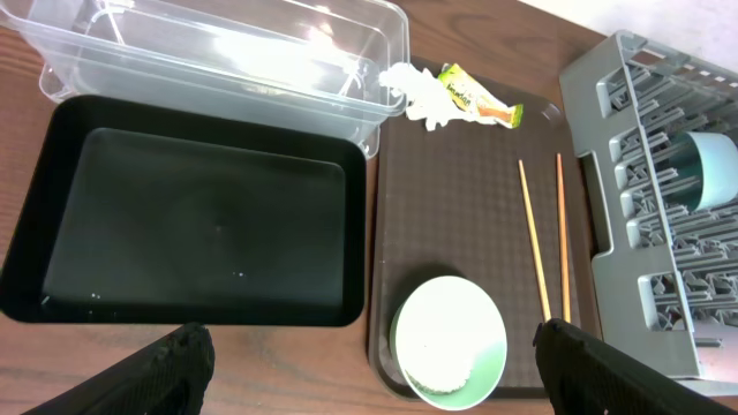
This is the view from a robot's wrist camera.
**How far is the surface at (482,158) from me, looking through this camera? Reply in plain English.**
Its depth is about 50 centimetres.

**Which is closer: the surface at (51,202), the surface at (529,133)? Reply in plain English.**
The surface at (51,202), I think.

**I'm trying to tell which is farther from the camera, the surface at (701,273) or the surface at (318,342). Reply in plain English.**
The surface at (701,273) is further away.

**Can you tell if the surface at (42,389) is more than 20 centimetres away from the camera? Reply YES or NO.**
YES

**Estimate how far from the lens the surface at (218,77) is. Reply in plain English.**
Depth: 30 centimetres.

**Give an estimate of the distance between the surface at (318,342) and the surface at (529,133). Reply in plain English.**
Roughly 41 centimetres in a straight line.

